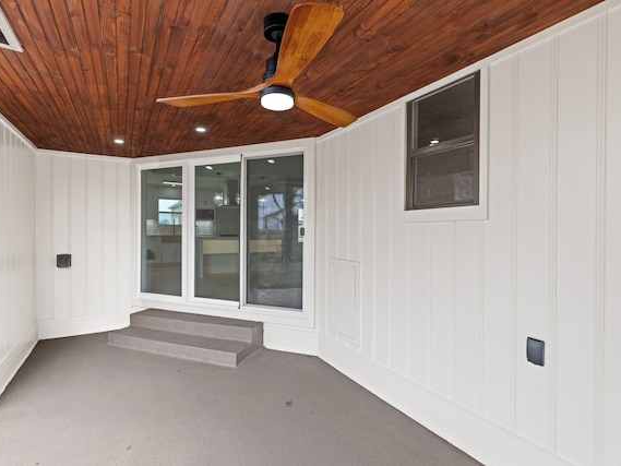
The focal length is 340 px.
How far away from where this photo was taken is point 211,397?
2822 millimetres

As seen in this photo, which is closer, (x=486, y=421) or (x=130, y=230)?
(x=486, y=421)

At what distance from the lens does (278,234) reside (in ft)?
13.3

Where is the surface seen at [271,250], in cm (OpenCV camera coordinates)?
(-48, 21, 409)

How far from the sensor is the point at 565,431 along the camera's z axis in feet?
5.76

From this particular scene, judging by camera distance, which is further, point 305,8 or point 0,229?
point 0,229

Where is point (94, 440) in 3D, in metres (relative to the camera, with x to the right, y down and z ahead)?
(-1.44, 1.38, 2.21)

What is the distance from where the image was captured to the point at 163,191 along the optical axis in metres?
4.63

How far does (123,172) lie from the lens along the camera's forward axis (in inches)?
183

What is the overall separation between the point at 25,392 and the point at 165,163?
291cm

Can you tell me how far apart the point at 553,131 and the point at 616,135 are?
10.6 inches

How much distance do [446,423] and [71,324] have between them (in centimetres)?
449

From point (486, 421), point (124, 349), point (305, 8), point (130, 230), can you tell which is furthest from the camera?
point (130, 230)

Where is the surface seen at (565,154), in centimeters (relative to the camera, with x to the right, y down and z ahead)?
(129, -40, 177)

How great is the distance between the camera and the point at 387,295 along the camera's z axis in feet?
9.40

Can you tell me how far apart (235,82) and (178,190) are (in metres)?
2.67

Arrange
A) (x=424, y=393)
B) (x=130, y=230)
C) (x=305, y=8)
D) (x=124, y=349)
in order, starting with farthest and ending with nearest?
1. (x=130, y=230)
2. (x=124, y=349)
3. (x=424, y=393)
4. (x=305, y=8)

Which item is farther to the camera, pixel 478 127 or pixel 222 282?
pixel 222 282

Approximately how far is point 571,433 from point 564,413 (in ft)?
0.31

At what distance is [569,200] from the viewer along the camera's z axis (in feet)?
5.74

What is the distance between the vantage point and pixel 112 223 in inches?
180

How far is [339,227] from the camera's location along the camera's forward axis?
137 inches

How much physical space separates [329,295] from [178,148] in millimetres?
2586
